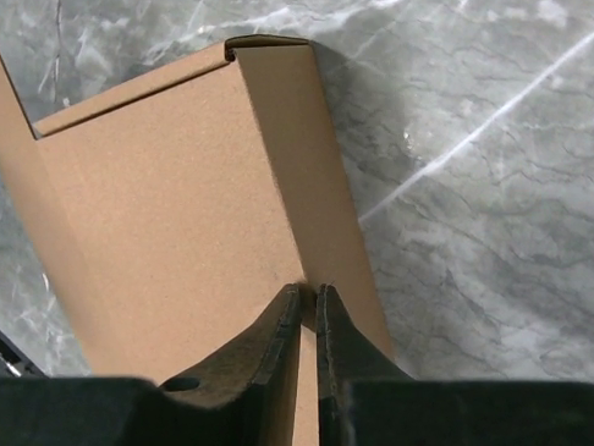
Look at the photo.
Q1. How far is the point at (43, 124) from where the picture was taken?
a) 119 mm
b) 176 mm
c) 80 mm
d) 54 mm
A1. b

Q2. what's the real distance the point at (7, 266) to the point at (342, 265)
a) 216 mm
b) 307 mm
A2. b

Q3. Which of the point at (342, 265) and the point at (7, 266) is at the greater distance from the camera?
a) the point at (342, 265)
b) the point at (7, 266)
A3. b

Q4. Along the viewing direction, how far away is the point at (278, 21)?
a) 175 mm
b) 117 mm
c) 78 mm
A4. a

